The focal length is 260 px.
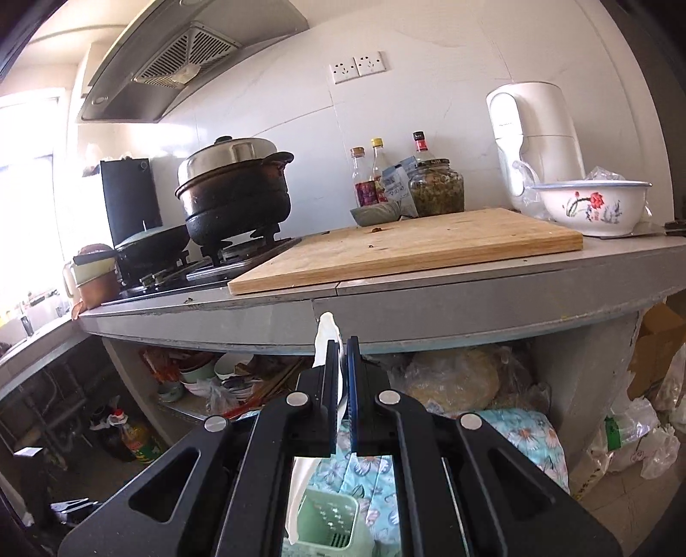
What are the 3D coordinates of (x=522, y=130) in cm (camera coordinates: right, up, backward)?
(36.0, 30.2, -36.0)

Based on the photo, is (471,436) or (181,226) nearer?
(471,436)

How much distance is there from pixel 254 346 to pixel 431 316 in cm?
23.1

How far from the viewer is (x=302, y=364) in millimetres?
696

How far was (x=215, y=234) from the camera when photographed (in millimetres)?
516

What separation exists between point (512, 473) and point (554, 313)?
24.7 centimetres

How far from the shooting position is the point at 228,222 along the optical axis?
1.663 feet

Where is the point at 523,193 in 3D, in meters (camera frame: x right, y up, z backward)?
(0.345, 0.168, -0.388)

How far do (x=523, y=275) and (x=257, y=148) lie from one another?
1.841ft

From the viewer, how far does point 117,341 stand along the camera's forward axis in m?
0.727

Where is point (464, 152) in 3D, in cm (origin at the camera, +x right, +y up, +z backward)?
(36.4, 38.3, -64.1)

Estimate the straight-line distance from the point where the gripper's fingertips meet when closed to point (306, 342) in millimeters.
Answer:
187

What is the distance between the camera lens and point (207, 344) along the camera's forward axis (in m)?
0.374

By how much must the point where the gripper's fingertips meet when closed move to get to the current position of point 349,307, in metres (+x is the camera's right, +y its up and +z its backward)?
(0.008, 0.011, -0.147)

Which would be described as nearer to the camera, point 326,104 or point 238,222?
point 238,222

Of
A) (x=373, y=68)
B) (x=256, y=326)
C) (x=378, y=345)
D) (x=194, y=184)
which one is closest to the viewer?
(x=378, y=345)

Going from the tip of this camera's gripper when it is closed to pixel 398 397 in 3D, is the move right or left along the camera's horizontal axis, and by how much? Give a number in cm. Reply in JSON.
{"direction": "right", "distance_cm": 1.8}

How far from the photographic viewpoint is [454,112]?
0.607m

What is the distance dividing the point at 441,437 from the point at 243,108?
3.531ft

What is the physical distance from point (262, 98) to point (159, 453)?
1.548m

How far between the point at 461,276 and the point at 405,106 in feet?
2.196

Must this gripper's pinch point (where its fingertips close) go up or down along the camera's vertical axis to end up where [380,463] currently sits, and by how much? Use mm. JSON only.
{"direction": "down", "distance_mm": 236}

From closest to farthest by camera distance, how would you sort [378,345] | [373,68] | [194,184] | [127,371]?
[378,345] → [194,184] → [373,68] → [127,371]

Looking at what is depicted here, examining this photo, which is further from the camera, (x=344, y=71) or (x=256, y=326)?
(x=344, y=71)

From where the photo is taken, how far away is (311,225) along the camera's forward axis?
85.9 cm

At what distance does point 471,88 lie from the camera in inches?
21.96

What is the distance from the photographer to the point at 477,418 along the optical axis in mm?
65
